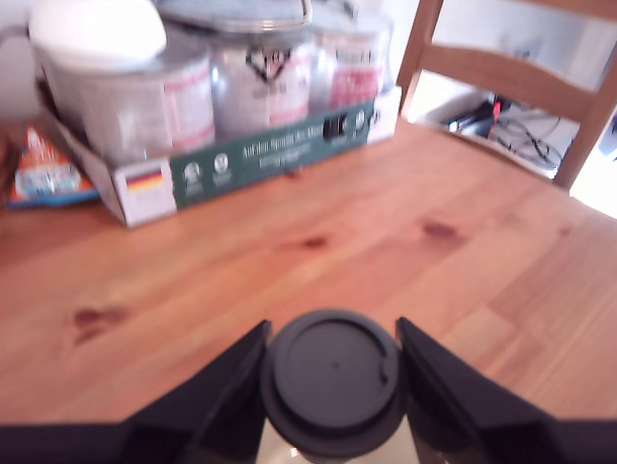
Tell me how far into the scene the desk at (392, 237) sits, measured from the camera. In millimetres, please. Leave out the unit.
393
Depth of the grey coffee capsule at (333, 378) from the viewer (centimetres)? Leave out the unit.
9.9
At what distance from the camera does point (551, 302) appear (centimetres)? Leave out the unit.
34.6
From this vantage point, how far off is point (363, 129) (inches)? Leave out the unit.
19.9
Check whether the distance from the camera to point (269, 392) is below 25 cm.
Yes.
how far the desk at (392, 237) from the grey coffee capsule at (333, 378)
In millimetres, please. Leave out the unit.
303
